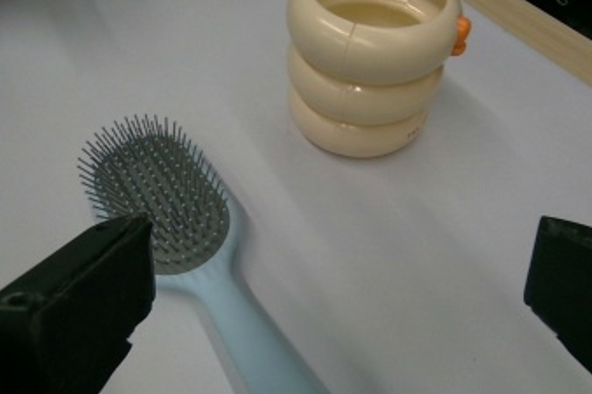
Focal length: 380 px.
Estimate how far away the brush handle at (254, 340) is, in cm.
19.4
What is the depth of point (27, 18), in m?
0.36
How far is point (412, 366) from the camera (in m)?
0.20
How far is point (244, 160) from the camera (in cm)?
27.0
